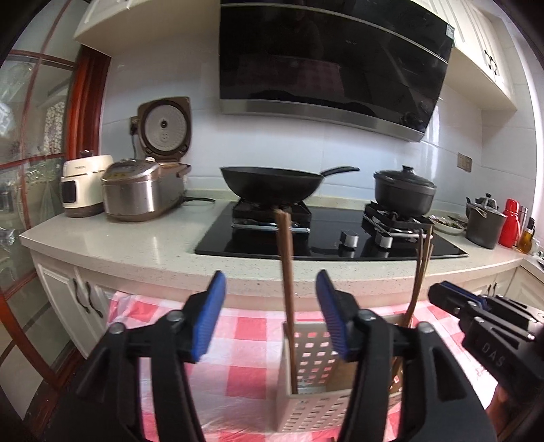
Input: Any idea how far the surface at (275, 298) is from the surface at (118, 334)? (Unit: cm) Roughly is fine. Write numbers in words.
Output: thirty-four centimetres
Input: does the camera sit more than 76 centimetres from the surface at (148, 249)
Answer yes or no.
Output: no
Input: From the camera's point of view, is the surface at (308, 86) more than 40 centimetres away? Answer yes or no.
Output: yes
